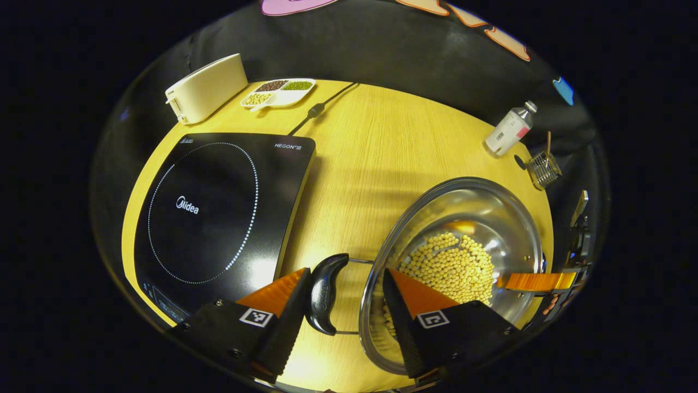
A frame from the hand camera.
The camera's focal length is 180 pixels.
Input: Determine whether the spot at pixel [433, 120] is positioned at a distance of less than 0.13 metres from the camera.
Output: No
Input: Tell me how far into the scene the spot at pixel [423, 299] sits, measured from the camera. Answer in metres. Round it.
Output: 0.08 metres
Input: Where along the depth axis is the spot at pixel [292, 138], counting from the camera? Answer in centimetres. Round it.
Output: 19 centimetres
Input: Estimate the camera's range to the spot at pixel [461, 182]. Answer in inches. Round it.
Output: 6 inches
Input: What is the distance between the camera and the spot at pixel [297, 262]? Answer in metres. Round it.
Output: 0.18 metres
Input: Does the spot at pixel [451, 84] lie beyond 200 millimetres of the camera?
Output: Yes
